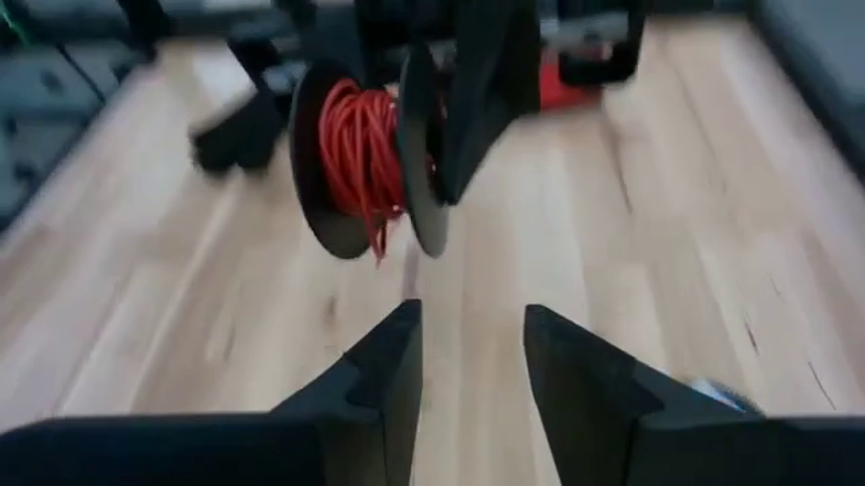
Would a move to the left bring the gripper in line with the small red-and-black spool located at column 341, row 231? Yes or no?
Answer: yes
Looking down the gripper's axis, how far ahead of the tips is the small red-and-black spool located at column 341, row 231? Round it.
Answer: 0.04 metres
